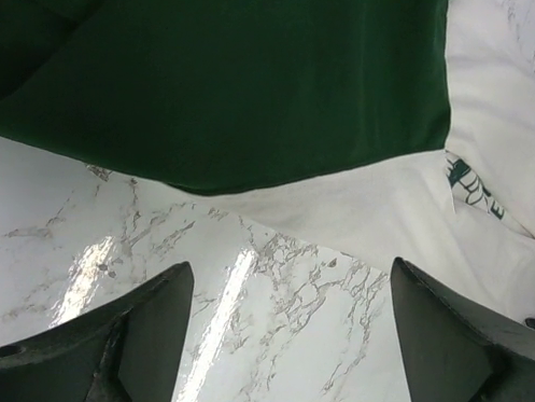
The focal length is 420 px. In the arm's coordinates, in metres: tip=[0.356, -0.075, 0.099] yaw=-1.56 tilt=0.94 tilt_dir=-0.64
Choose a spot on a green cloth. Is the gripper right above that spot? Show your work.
Green cloth: pixel (222, 75)
Going straight down, the gripper lands at: (180, 233)
Gap right in the picture ~ 0.015 m
Gap up in the picture ~ 0.076 m
Picture right, in the arm's axes = (cos(yaw), sin(yaw)) = (cos(-1.56), sin(-1.56)) = (0.011, -1.000)
Picture up, in the arm's axes = (-sin(yaw), cos(yaw)) = (1.000, 0.011)
Move = gap right * picture right + gap up * picture up = 0.015 * (0.011, -1.000) + 0.076 * (1.000, 0.011) = (0.076, -0.014) m
New position = tip + move = (0.356, -0.075) + (0.076, -0.014) = (0.432, -0.089) m
Distance to move = sqrt(0.076**2 + (-0.014)**2) = 0.077 m
Lined up (within 0.02 m)? 0.077 >= 0.02, so no
